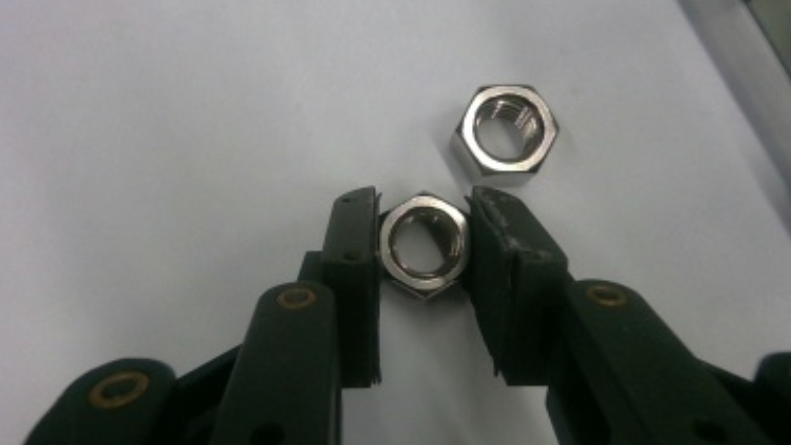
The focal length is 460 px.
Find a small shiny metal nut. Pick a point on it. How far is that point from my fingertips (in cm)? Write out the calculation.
Where the fingertips would meet: pixel (427, 266), depth ≈ 11.2 cm
Small shiny metal nut: pixel (425, 209), depth ≈ 9.3 cm
Ahead = object depth - fingertip depth = 9.3 - 11.2 = -1.9 cm
Right of the fingertips ≈ -0.2 cm
Down from the fingertips ≈ -1.3 cm
Distance = √(ahead² + right² + down²) = √((-1.9)² + (-0.2)² + (-1.3)²) = 2.3 cm
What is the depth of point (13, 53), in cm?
11.6
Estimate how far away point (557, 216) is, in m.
0.111
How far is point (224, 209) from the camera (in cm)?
11.1
